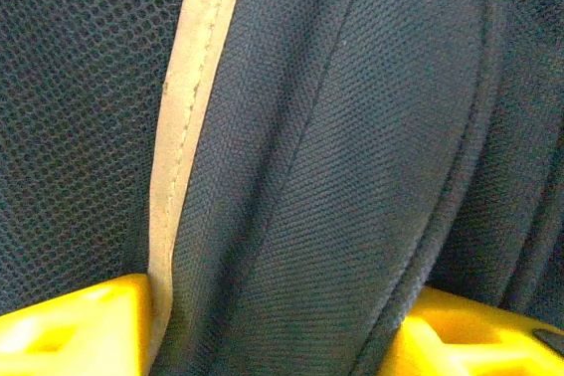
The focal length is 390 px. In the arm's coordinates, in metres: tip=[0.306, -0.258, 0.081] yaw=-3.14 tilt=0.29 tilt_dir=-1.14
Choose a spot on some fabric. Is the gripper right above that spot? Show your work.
Fabric: pixel (50, 45)
Where the gripper would land: (253, 292)
Gap right in the image ~ -0.048 m
Gap up in the image ~ 0.059 m
Image right, in the arm's axes = (cos(yaw), sin(yaw)) = (cos(-3.14), sin(-3.14)) = (-1.000, -0.002)
Image up, in the arm's axes = (-sin(yaw), cos(yaw)) = (0.002, -1.000)
Move = gap right * image right + gap up * image up = -0.048 * (-1.000, -0.002) + 0.059 * (0.002, -1.000) = (0.048, -0.059) m
New position = tip + move = (0.306, -0.258) + (0.048, -0.059) = (0.354, -0.317) m
Distance to move = sqrt(0.048**2 + (-0.059)**2) = 0.076 m
Lined up (within 0.02 m)? 0.076 >= 0.02, so no
